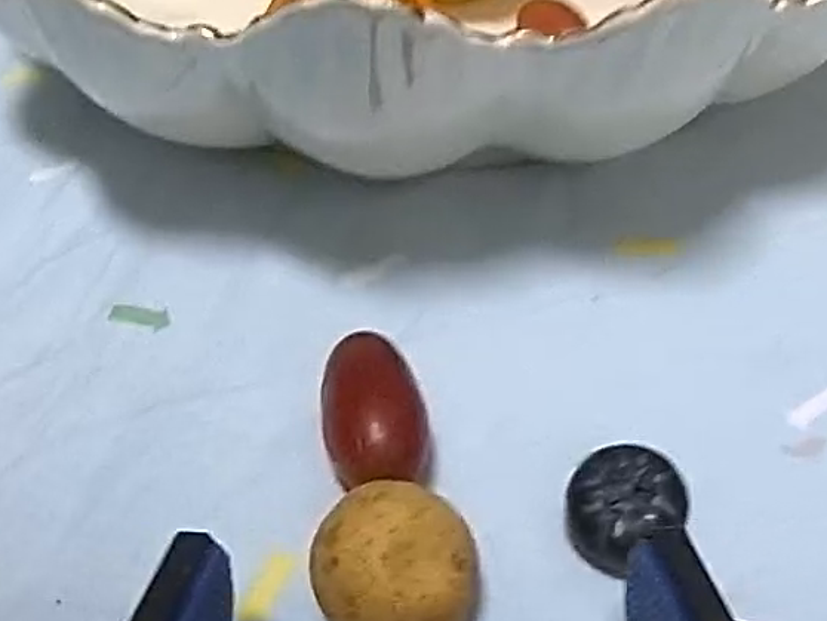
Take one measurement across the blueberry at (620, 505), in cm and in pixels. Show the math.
True size ≈ 2.1 cm
Edges: (573, 545), (672, 463)
Apparent size = √((672 - 573)² + (545 - 463)²) = 129 px
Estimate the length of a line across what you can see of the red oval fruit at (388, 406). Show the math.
True size ≈ 1.9 cm
Edges: (320, 414), (425, 403)
Apparent size = √((425 - 320)² + (414 - 403)²) = 106 px
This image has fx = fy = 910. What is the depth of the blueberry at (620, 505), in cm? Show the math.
Distance from the camera = focal length × true size / apparent size = 910 × 2.1 / 129 = 14.8 cm
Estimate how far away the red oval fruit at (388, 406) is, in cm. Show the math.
Distance from the camera = focal length × true size / apparent size = 910 × 1.9 / 106 = 16.3 cm
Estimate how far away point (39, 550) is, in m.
0.149
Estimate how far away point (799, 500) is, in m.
0.154
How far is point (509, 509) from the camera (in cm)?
15.6
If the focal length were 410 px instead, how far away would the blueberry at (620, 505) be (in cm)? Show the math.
Distance from the camera = focal length × true size / apparent size = 410 × 2.1 / 129 = 6.7 cm
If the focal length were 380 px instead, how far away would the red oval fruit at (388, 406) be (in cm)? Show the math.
Distance from the camera = focal length × true size / apparent size = 380 × 1.9 / 106 = 6.8 cm
